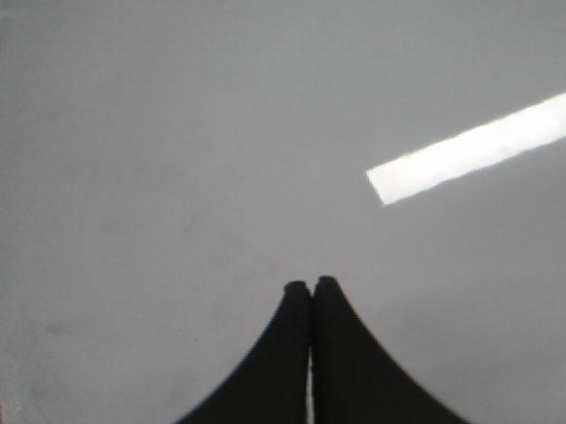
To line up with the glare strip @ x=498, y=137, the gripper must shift right.
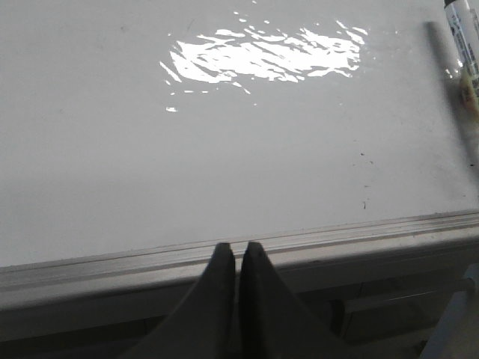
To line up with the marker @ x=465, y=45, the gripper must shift right.
